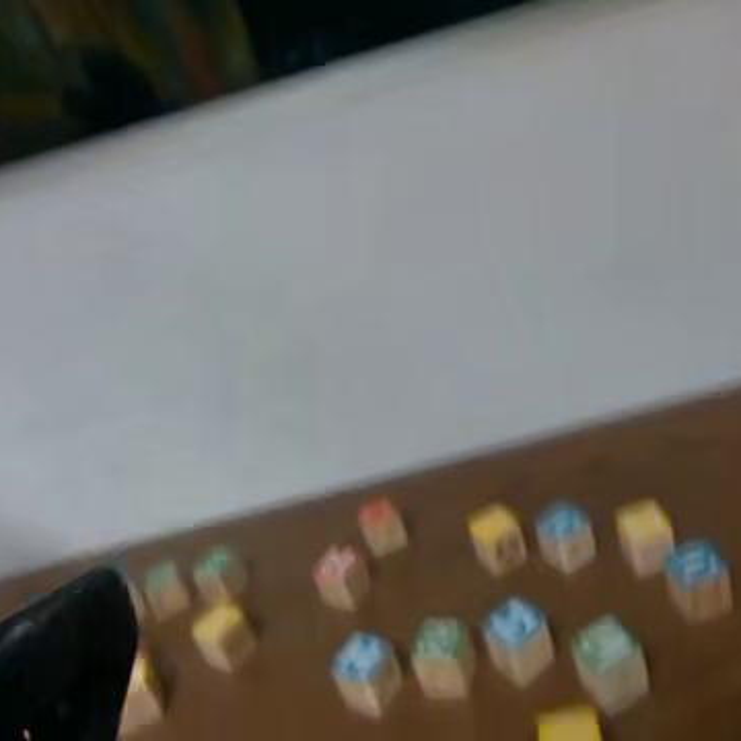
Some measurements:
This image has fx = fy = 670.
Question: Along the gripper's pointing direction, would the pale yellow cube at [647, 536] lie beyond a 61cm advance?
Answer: no

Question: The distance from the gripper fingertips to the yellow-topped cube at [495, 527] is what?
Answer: about 42.4cm

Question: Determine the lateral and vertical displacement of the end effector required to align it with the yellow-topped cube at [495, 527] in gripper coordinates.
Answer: 3.1cm to the right, then 25.1cm down

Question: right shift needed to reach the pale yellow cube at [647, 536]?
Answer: yes

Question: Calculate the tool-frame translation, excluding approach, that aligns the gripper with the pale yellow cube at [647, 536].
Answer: 13.3cm to the right, then 22.3cm down

